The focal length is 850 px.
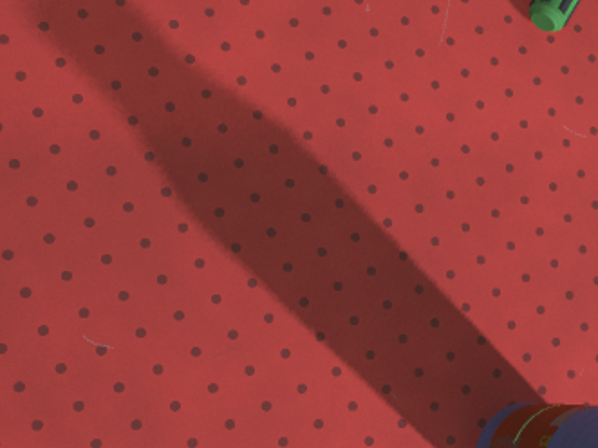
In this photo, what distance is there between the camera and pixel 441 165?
39.0 cm

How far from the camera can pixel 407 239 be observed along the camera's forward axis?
15.02 inches

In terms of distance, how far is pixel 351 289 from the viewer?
0.373 meters

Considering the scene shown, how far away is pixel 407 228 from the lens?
1.254 feet

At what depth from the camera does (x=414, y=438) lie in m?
0.365

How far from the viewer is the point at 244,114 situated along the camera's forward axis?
14.98 inches

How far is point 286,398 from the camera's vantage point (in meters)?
0.360
